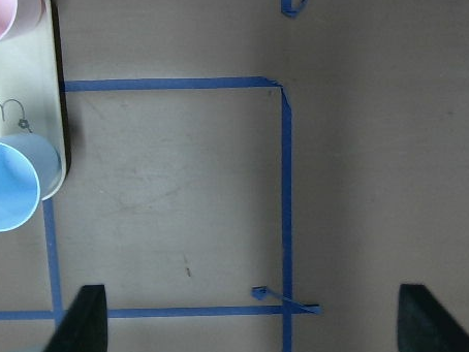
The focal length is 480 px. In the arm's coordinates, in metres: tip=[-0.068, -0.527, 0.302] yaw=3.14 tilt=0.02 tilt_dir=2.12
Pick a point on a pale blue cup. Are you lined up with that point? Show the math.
Pale blue cup: pixel (0, 177)
Going straight down, the gripper lands at: (231, 138)
Gap right in the image ≈ -0.221 m
Gap up in the image ≈ -0.028 m
Image right, in the arm's axes = (cos(yaw), sin(yaw)) = (cos(3.14), sin(3.14)) = (-1.000, 0.002)
Image up, in the arm's axes = (-sin(yaw), cos(yaw)) = (-0.002, -1.000)
Move = gap right × image right + gap up × image up = -0.221 × (-1.000, 0.002) + (-0.028) × (-0.002, -1.000) = (0.221, 0.028) m
Goal = tip + move = (-0.068, -0.527) + (0.221, 0.028) = (0.153, -0.499) m
Distance to move = √(0.221² + 0.028²) = 0.223 m
Lined up (within 0.02 m)? 0.223 ≥ 0.02, so no
